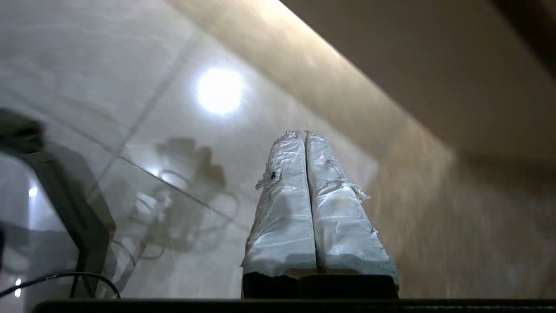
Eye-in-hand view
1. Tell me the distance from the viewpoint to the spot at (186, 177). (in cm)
63.3 cm
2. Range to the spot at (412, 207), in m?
0.554 m
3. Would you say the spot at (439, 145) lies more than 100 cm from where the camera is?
No
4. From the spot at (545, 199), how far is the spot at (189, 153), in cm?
62.3 cm
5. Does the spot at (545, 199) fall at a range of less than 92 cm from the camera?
Yes
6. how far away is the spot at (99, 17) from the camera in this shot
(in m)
0.535 m
